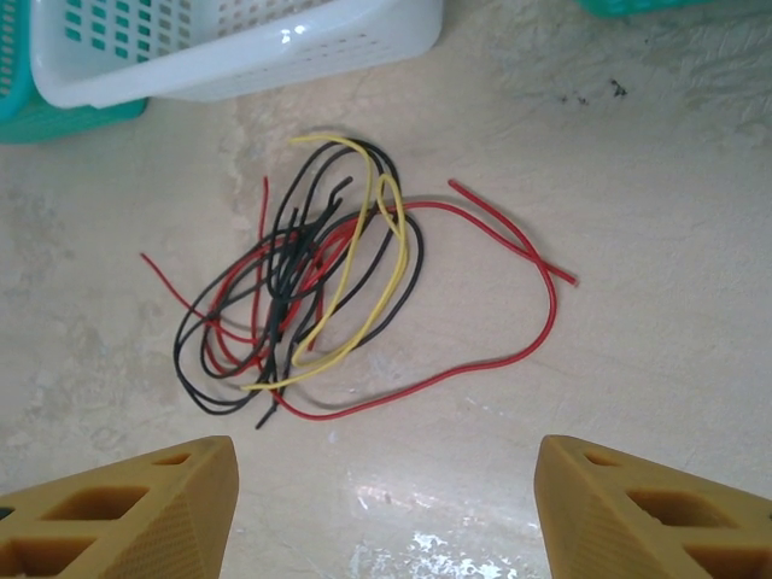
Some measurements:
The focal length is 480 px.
For someone facing the lens head-on, which arm, right or left, would have to reach across their body to touch the teal basket located at (28, 105)? Answer in JSON. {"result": "left"}
I want a half-size crop that includes the part of the teal basket located at (28, 105). Which half do I discard, right or left? Answer in JSON. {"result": "right"}
